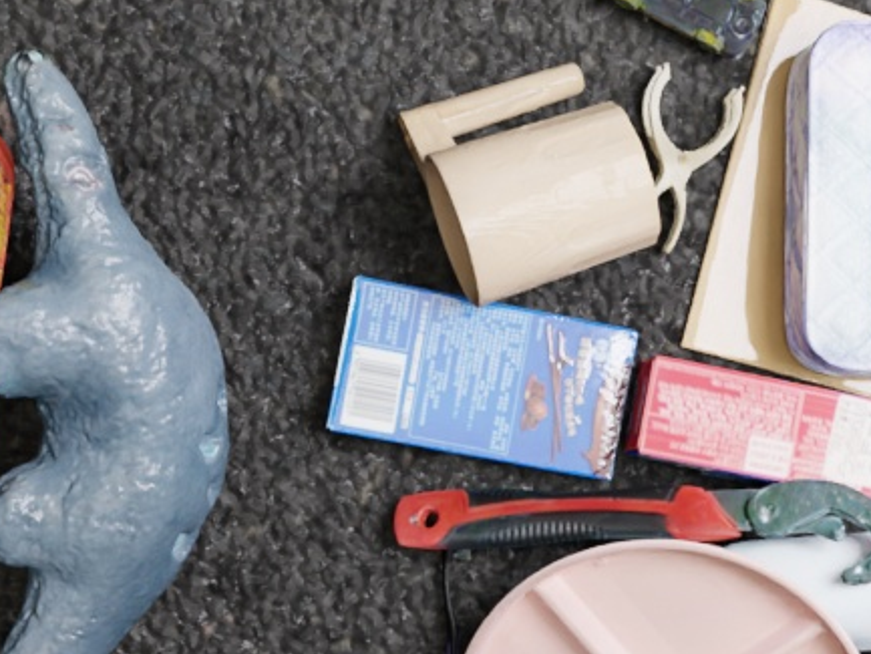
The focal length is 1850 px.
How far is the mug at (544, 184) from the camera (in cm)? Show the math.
Edges: (433, 213), (641, 138)
Actual size ≈ 11.7 cm
Apparent size = sqrt((641 - 433)^2 + (213 - 138)^2) = 221 px
Depth = focal length * actual size / apparent size = 1850 * 11.7 / 221 = 97.9 cm
